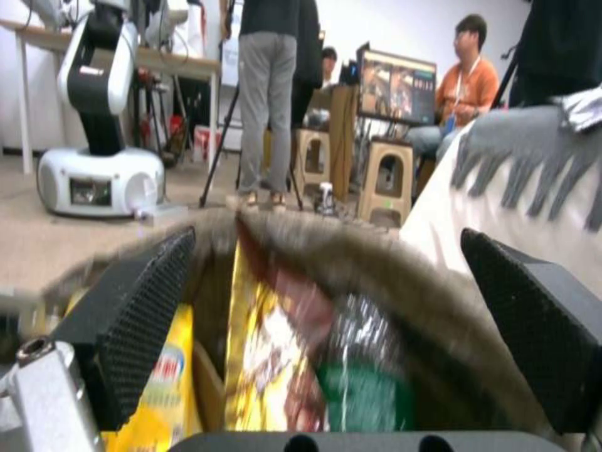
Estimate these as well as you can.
Operator: How far does the camera sit from pixel (256, 48)? (Unit: feet) Tell me briefly.
Robot: Somewhere near 5.0 ft.
Operator: How far does the camera sit from pixel (124, 221)? (Unit: feet) Tell me briefly.
Robot: Somewhere near 5.1 ft.
Operator: How far does the camera sit from pixel (418, 134)? (Unit: feet) Tell me briefly.
Robot: Somewhere near 6.9 ft.
Operator: How far does the camera sit from pixel (264, 68)? (Unit: feet) Tell me briefly.
Robot: Somewhere near 5.2 ft.
Operator: How far does the camera sit from pixel (151, 32)? (Unit: feet) Tell me briefly.
Robot: Somewhere near 4.8 ft.
Operator: How far does the camera sit from pixel (429, 159)? (Unit: feet) Tell me briefly.
Robot: Somewhere near 7.5 ft.
